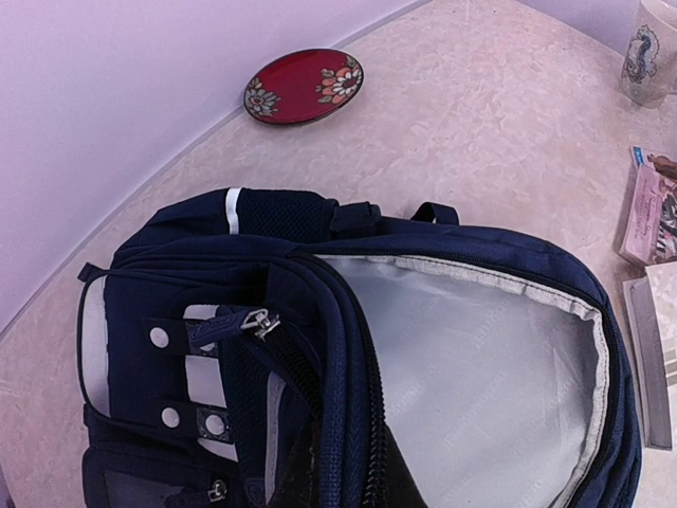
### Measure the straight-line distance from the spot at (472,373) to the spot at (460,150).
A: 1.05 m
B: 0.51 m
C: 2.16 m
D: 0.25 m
D

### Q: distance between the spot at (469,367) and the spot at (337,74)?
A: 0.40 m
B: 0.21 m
A

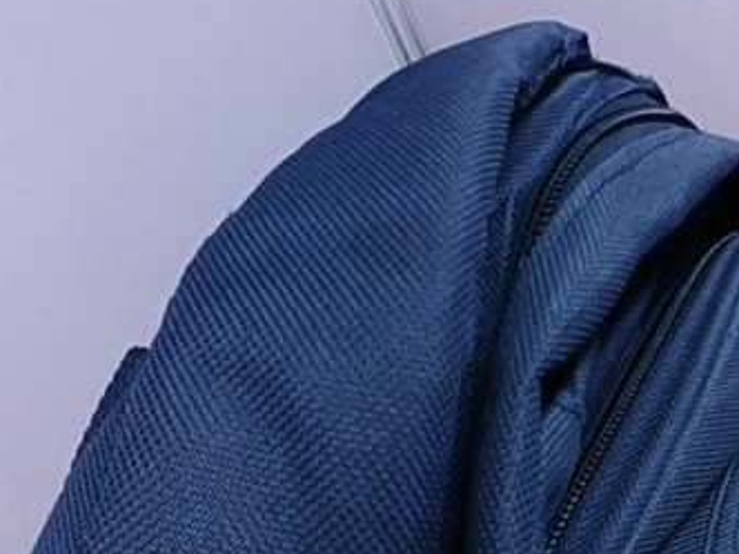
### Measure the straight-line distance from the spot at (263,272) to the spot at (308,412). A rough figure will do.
0.02 m

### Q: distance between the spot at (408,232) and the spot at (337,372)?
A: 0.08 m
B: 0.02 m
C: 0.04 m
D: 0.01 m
B

